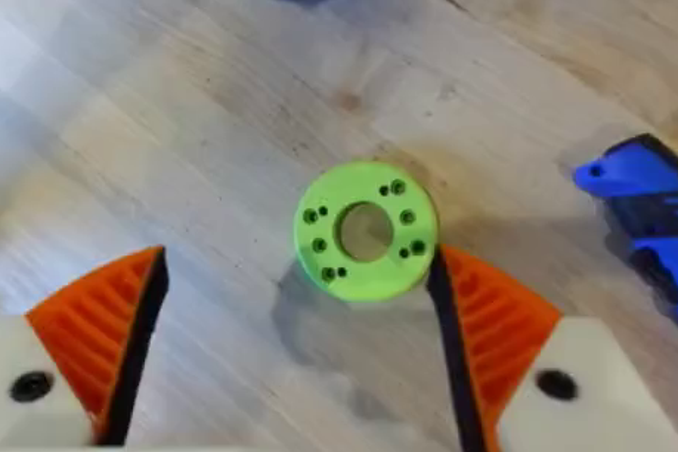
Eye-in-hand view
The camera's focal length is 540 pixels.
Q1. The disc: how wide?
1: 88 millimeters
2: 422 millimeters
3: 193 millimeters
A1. 1

